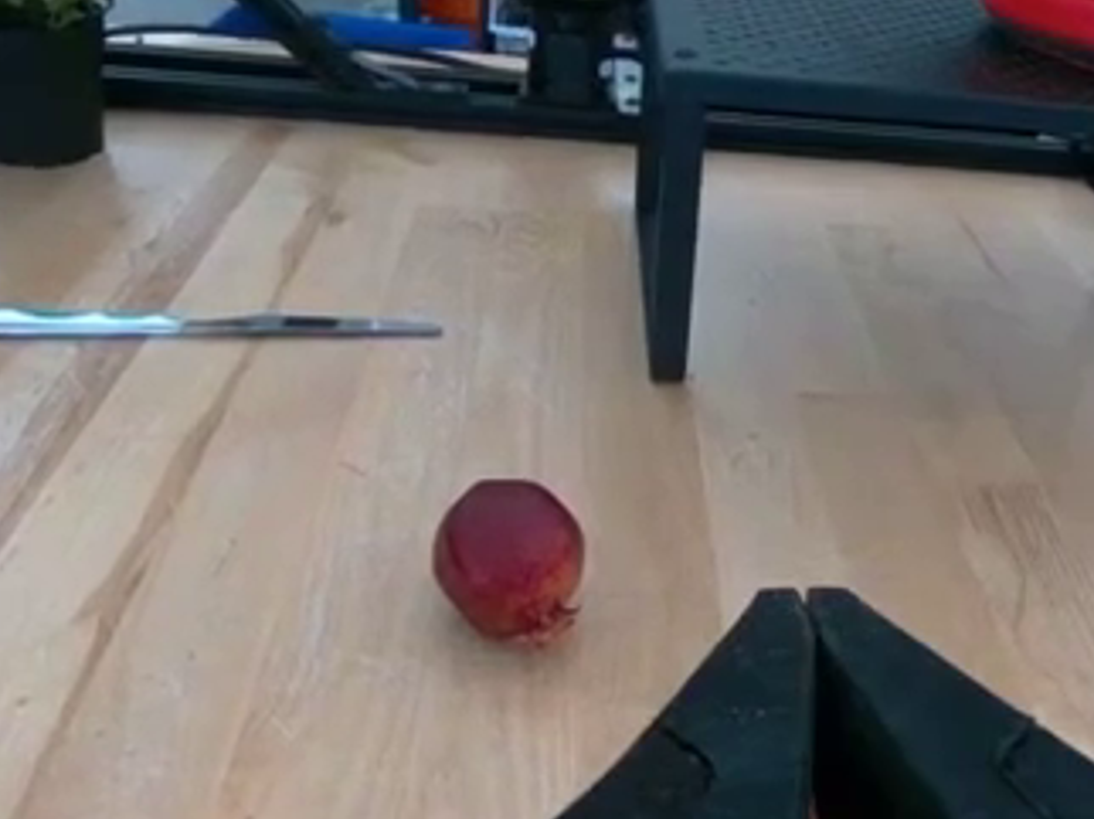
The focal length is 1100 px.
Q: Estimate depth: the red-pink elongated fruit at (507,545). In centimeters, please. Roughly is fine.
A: 33 centimeters.
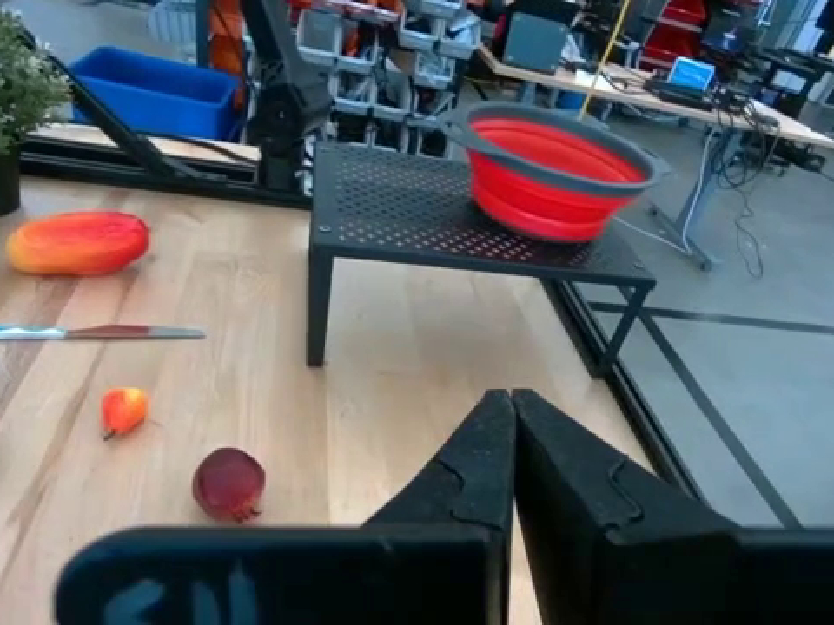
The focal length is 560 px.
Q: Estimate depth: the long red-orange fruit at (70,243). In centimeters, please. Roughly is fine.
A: 52 centimeters.
